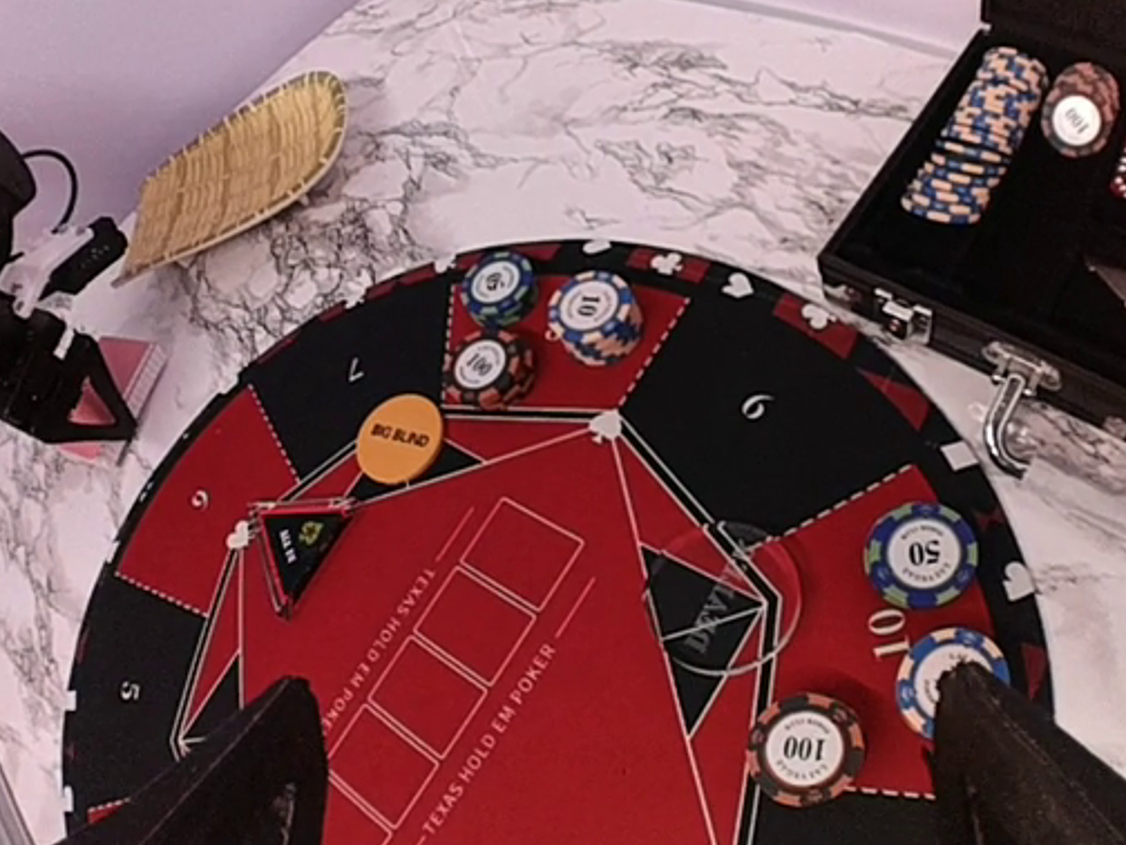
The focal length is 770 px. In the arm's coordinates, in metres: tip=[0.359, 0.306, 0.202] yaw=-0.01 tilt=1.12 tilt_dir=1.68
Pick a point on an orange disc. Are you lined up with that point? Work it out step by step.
Orange disc: at (401, 439)
Going straight down, the gripper lands at: (753, 787)
Gap right in the image ≈ -0.158 m
Gap up in the image ≈ 0.166 m
Image right, in the arm's axes = (cos(yaw), sin(yaw)) = (cos(-0.01), sin(-0.01)) = (1.000, -0.010)
Image up, in the arm's axes = (-sin(yaw), cos(yaw)) = (0.010, 1.000)
Move = gap right × image right + gap up × image up = -0.158 × (1.000, -0.010) + 0.166 × (0.010, 1.000) = (-0.156, 0.168) m
Target = tip + move = (0.359, 0.306) + (-0.156, 0.168) = (0.203, 0.474) m
Length of the move = √((-0.156)² + 0.168²) = 0.229 m
Lined up (within 0.02 m)? 0.229 ≥ 0.02, so no
